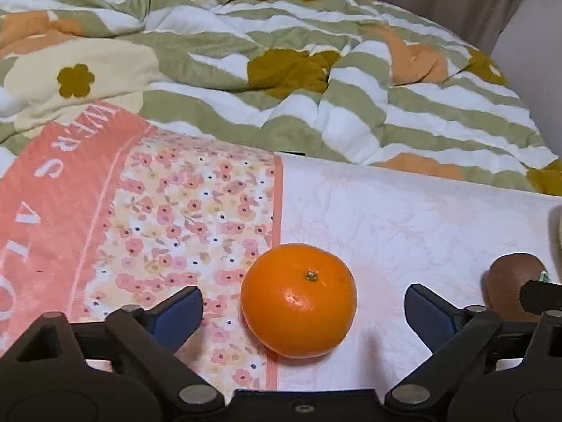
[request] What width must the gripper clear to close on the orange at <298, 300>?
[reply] 5.7 cm
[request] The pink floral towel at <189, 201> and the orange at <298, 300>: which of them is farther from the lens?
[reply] the pink floral towel
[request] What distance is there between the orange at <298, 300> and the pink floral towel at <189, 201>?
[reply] 10.4 cm
